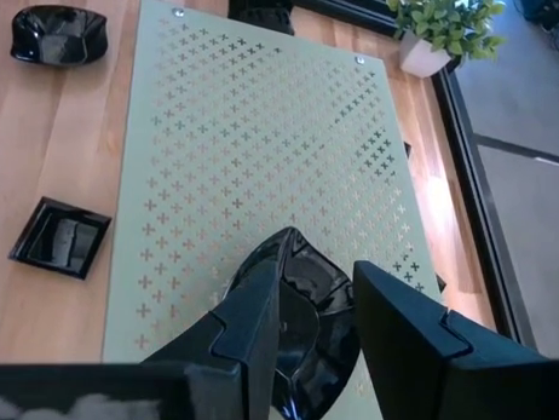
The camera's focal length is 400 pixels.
Q: Estimate the distance between the camera and the square plate seen at (64,230). (Unit: mm)
A: Depth: 351 mm.
Q: Still short of the glossy black scalloped dish seen at (317,334) after the jaws advance 50 mm straight ahead? Answer yes or no.
A: yes
Q: How far to the side of the end effector does the square plate seen at (64,230) lie (mm)?
A: 210 mm left or so.
